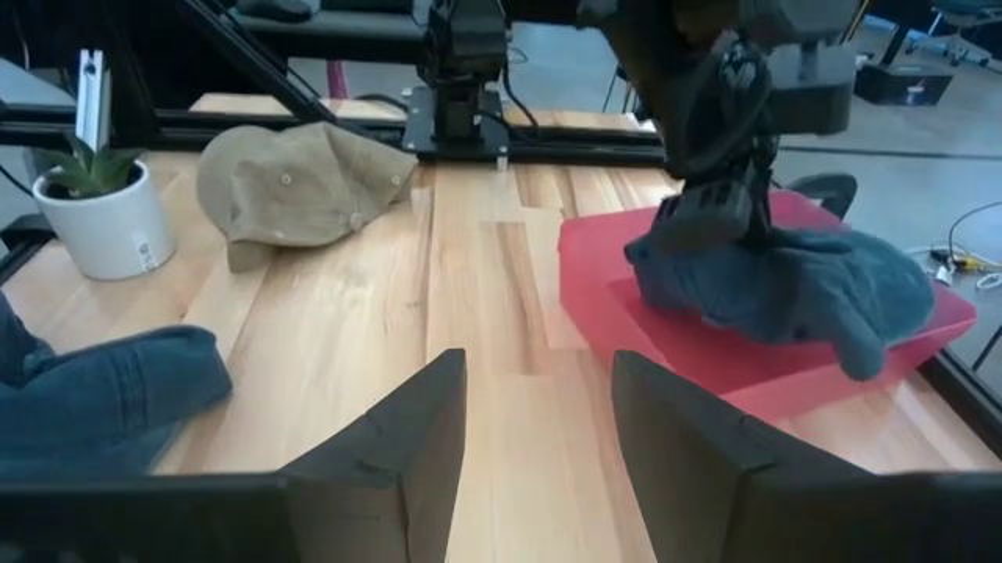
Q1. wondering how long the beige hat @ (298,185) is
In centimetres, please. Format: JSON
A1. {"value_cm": 19}

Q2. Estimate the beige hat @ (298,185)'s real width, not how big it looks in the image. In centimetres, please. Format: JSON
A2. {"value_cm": 11}

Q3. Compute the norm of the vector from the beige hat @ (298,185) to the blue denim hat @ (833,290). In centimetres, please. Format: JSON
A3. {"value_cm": 41}

